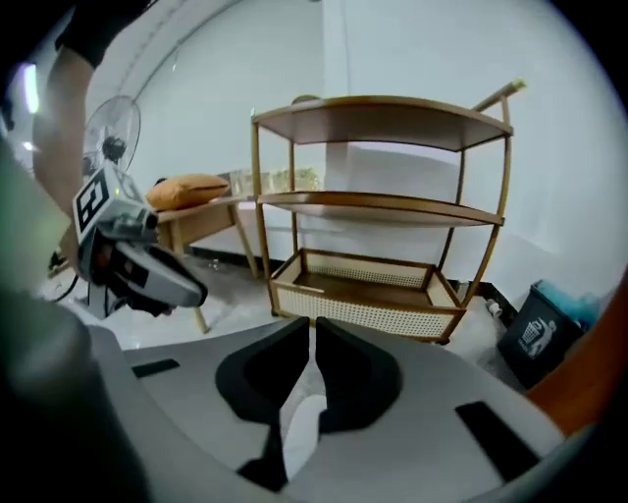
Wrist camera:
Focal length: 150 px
the cane-sided bottom tray at <374, 291>-the spot at <400, 205> closer to camera	The spot at <400, 205>
nearer to lens (the spot at <323, 247> / the spot at <191, 248>)	The spot at <323, 247>
more distant of the spot at <284, 165> / the spot at <314, 230>	The spot at <284, 165>
measured depth of the spot at <248, 292>	27.7 in
viewer distance to the spot at <353, 244>	26.2 in
